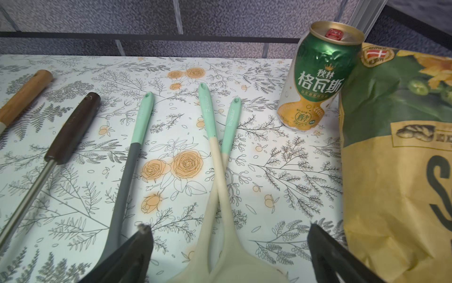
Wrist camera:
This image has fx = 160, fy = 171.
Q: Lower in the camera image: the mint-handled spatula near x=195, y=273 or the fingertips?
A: the mint-handled spatula near x=195, y=273
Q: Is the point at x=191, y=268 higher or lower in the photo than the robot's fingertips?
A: lower
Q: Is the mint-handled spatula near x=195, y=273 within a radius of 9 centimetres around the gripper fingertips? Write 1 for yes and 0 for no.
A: 1
